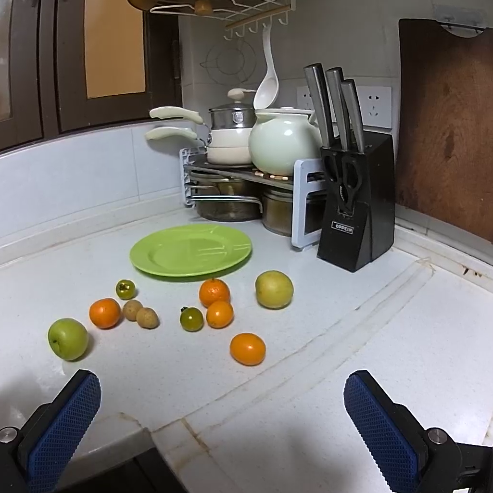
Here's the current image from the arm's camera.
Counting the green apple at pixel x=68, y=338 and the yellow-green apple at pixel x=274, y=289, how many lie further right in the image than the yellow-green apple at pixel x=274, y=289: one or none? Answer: none
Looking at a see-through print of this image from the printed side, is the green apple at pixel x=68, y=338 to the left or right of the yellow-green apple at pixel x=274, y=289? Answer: left
